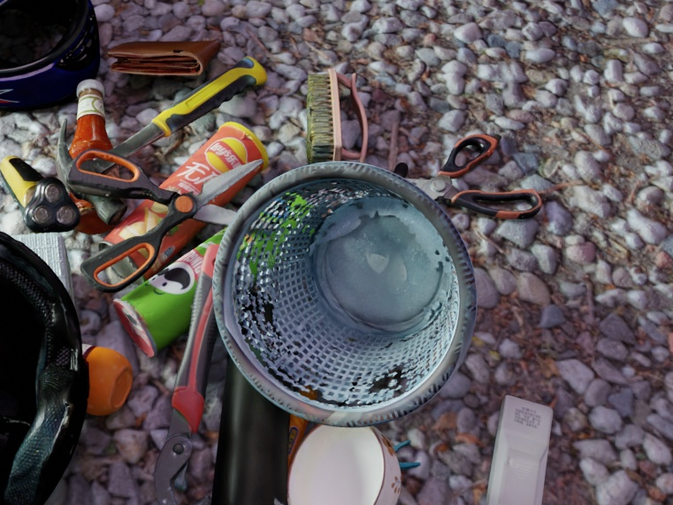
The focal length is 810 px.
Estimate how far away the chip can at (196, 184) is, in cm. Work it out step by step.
Edge pixels: (99, 288), (256, 138)
Actual span across the line of sight ≈ 24.4 cm
Span in pixels = sqrt((256 - 99)^2 + (288 - 138)^2) = 217 px
Distance = focal length * actual span / span in pixels = 810 * 24.4 / 217 = 91.1 cm
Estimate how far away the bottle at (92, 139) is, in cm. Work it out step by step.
Edge pixels: (83, 80), (102, 232)
Actual span across the line of sight ≈ 18.0 cm
Span in pixels = sqrt((102 - 83)^2 + (232 - 80)^2) = 153 px
Distance = focal length * actual span / span in pixels = 810 * 18.0 / 153 = 95.3 cm
